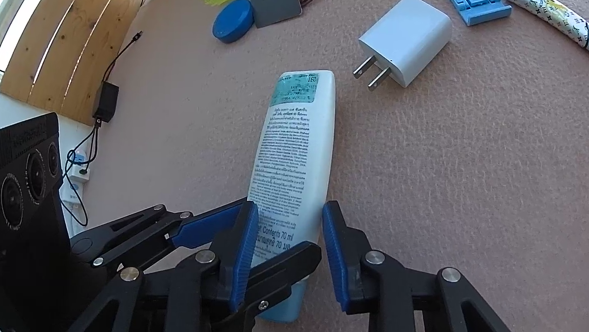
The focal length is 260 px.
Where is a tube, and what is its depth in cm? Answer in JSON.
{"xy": [288, 184], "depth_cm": 12.4}
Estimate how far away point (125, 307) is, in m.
0.050
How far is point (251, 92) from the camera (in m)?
0.198
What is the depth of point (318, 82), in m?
0.133
